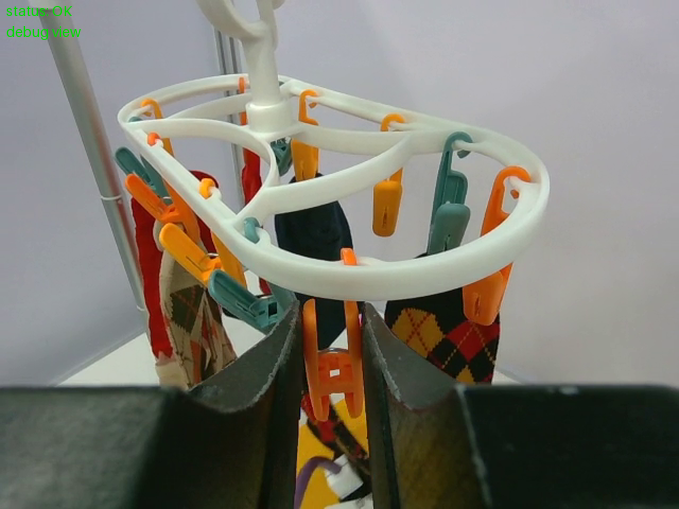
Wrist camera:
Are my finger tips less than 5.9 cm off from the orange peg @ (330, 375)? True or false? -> true
